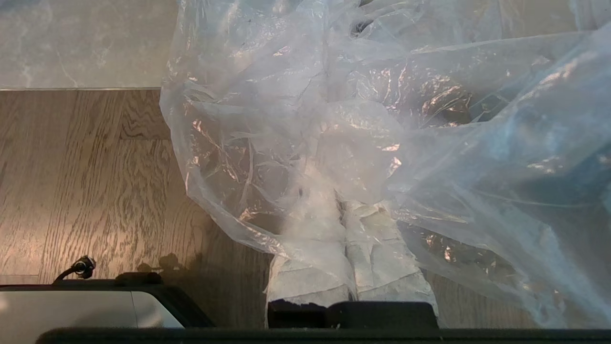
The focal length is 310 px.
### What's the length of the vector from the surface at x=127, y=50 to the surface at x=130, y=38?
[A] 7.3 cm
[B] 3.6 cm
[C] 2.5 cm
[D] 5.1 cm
[B]

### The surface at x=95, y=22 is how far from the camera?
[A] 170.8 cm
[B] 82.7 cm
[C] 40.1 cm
[B]

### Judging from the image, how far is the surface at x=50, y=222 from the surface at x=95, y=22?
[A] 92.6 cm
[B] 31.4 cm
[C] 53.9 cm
[C]

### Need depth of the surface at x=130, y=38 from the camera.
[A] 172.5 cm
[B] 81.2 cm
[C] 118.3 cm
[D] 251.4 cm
[B]

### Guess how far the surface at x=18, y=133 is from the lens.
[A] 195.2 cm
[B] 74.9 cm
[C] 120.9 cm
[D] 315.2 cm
[B]

